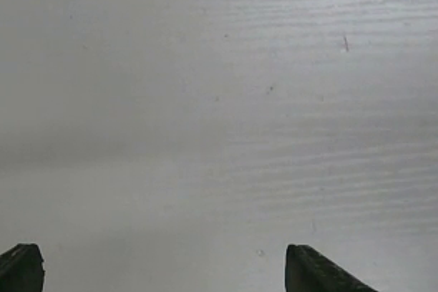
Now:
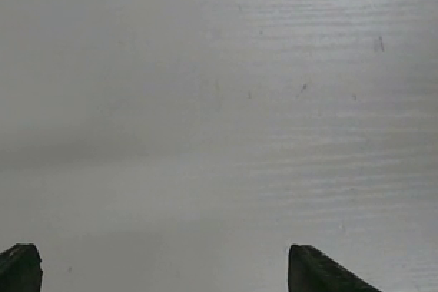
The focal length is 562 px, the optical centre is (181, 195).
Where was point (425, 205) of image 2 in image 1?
[394, 202]
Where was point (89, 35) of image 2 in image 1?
[52, 41]
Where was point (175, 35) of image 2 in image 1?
[139, 39]
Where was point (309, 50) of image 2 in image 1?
[275, 52]
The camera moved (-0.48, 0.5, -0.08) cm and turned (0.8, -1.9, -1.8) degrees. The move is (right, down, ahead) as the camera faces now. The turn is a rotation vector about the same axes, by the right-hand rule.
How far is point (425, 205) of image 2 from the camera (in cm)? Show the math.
Same point in image 1: (394, 202)
Lens distortion: small
With the camera's turn undone = (394, 202) rotated by (-0.8, 1.9, 1.8) degrees = (415, 217)
Disparity in y = 217 - 205 = 12 px
Pixels from centre = 217 - 195 = 22 px
Depth = (focal length * move down - pixels from centre * move ahead) / disparity = (562 * 0.5 - 22 * (-0.08)) / 12 = (281 - (-1.76)) / 12 = 282.76 / 12 = 23.6 cm
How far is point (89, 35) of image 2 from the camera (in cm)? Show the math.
Same point in image 1: (52, 41)
Lens distortion: small
With the camera's turn undone = (52, 41) rotated by (-0.8, 1.9, 1.8) degrees = (77, 47)
Disparity in x = 77 - 89 = -12 px
Pixels from centre = 77 - 181 = -104 px
Depth = (focal length * move right - pixels from centre * move ahead) / disparity = (562 * (-0.48) - (-104) * (-0.08)) / (-12) = (-269.76 - 8.32) / (-12) = -278.08 / (-12) = 23.2 cm
